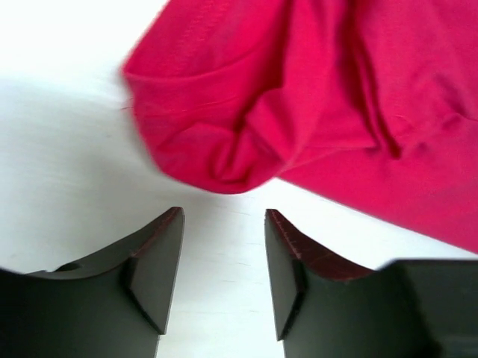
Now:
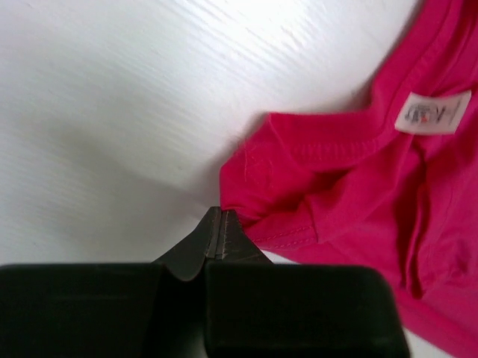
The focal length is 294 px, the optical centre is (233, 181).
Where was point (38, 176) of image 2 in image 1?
out of view
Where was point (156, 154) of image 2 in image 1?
[79, 128]
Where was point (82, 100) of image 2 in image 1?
out of view
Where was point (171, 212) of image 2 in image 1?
[113, 188]
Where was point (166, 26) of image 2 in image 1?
out of view
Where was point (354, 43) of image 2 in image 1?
out of view
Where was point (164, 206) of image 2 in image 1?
[104, 182]
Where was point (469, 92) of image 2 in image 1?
out of view
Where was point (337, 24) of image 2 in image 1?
out of view
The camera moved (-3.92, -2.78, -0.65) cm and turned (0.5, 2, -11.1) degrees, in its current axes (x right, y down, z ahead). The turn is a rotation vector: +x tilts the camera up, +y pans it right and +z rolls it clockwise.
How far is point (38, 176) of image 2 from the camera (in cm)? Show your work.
Match in image 1: out of view, so can't triangulate
Depth by eye ≈ 15.1 cm
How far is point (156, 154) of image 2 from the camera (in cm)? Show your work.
Match in image 1: (79, 128)
Lens distortion: small
Without the rotation = (79, 128) rotated by (-0.5, -2, 11.1) degrees = (79, 100)
Disparity in x = 79 − 156 = -77 px
Pixels from centre = 79 − 233 = -154 px
Depth = (focal length × move right − pixels from centre × move ahead) / disparity = (294 × (-3.92) − (-154) × (-0.65)) / (-77) = (-1152.48 − 100.1) / (-77) = -1252.58 / (-77) = 16.3 cm
